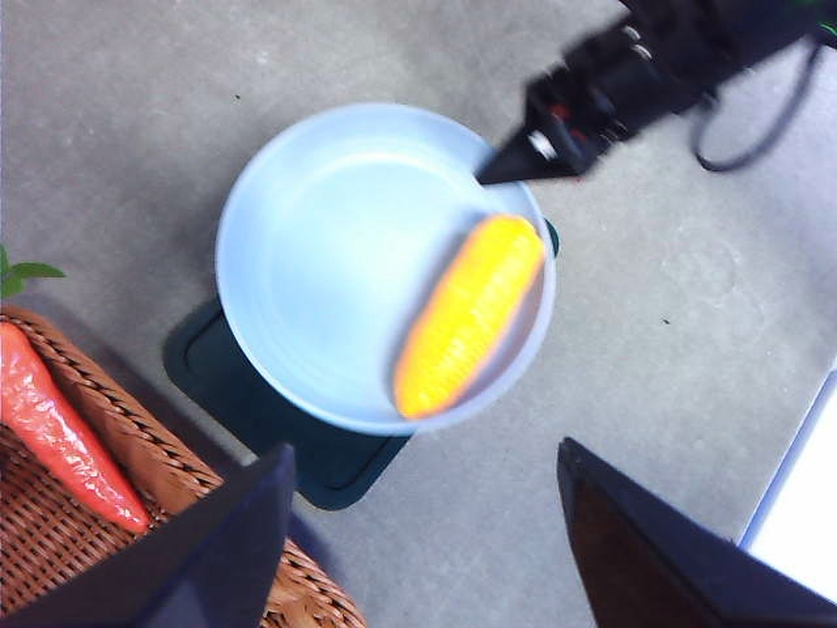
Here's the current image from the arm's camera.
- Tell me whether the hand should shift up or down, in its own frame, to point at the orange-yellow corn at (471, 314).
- down
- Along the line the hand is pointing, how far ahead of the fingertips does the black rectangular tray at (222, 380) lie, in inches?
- about 9.9 inches
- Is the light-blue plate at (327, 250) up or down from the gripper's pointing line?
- down
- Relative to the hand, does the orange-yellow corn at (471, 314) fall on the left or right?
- right
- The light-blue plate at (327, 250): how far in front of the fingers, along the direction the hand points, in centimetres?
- about 28.5 centimetres
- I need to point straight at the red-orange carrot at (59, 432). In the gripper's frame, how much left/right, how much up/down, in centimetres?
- left: 20.4 centimetres, down: 10.5 centimetres
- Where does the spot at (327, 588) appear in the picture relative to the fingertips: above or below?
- below
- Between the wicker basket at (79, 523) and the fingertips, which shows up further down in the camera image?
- the wicker basket at (79, 523)
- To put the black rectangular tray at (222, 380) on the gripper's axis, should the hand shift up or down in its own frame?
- down
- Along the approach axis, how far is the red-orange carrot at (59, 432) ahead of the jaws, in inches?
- about 7.1 inches
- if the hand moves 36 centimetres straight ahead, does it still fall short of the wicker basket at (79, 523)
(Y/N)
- N
